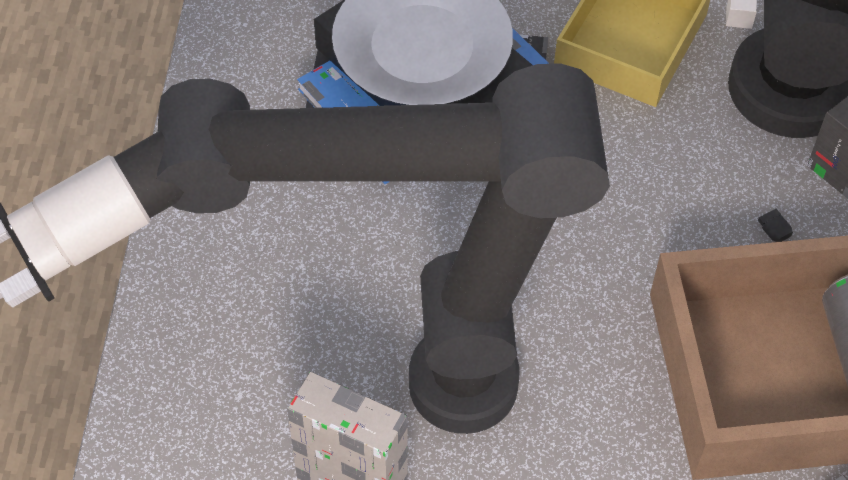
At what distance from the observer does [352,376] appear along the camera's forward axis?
146.9 cm

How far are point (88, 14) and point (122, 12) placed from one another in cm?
6.0

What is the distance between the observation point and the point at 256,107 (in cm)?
164.6

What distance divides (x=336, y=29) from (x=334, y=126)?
1.284 feet

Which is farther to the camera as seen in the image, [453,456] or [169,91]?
[453,456]

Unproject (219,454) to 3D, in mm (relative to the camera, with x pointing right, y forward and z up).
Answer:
(-189, 1423, -198)

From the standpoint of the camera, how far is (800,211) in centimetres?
157.8

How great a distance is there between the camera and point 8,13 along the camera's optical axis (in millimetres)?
2739

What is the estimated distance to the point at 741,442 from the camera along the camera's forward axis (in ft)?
4.450

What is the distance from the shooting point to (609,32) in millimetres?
1704

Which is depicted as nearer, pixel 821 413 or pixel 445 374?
pixel 445 374

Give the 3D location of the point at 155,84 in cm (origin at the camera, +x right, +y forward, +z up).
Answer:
(-46.2, 265.3, 26.8)

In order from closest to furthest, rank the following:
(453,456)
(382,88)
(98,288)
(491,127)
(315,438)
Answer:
1. (491,127)
2. (315,438)
3. (453,456)
4. (382,88)
5. (98,288)

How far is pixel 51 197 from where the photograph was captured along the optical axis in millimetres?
1274

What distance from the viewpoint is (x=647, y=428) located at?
1.441m

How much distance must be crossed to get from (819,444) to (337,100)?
1.971ft

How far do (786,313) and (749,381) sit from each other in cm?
8.8
